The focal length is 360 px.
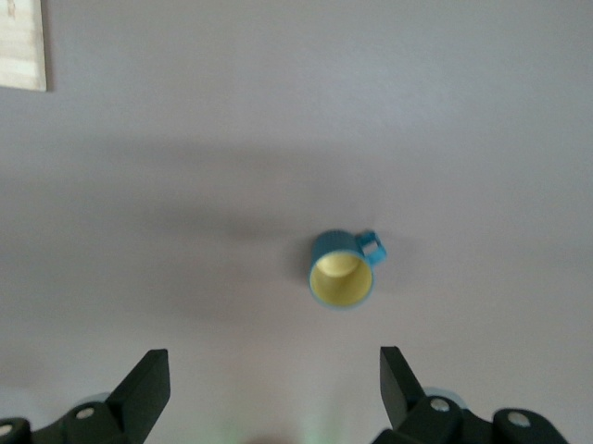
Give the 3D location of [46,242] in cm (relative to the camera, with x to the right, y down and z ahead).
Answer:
(-39.9, 3.1, 56.3)

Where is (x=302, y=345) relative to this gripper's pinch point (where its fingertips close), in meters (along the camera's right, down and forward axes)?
(0.017, 0.142, 0.429)

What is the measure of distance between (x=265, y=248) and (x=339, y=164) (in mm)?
167

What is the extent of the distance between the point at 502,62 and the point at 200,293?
21.21 inches

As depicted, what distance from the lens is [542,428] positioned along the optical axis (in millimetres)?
91

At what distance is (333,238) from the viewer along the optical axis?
0.510 metres

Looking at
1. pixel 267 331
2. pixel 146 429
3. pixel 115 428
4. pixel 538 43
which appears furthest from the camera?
pixel 267 331

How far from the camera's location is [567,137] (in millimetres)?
474

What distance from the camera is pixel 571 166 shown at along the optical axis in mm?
485

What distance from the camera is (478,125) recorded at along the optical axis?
0.476 m

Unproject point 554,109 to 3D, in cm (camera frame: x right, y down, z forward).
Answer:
(33.5, -14.9, 46.5)

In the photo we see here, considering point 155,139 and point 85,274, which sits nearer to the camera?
point 155,139

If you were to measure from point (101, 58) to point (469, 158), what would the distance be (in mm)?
517

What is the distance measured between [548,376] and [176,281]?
0.626 m

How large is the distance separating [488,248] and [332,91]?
1.055 feet

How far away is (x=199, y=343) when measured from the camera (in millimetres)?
603

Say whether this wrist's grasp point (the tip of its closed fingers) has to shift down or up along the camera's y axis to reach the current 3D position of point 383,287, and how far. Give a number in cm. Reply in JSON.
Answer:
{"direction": "down", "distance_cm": 3.9}

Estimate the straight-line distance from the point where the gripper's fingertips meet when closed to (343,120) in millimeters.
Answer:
384

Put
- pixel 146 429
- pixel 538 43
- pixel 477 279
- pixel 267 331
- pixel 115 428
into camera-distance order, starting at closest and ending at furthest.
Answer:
pixel 115 428 < pixel 146 429 < pixel 538 43 < pixel 477 279 < pixel 267 331

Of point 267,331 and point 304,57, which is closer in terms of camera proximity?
point 304,57

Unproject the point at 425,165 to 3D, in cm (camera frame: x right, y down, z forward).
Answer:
(17.6, -8.1, 49.6)

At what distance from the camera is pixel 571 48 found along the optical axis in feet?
1.455

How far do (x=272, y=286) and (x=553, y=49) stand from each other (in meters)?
0.494

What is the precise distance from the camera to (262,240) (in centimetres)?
54.1

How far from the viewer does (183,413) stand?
649 millimetres

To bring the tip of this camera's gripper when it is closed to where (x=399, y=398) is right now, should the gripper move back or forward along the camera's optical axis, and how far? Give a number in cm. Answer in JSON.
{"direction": "back", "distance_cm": 4.6}
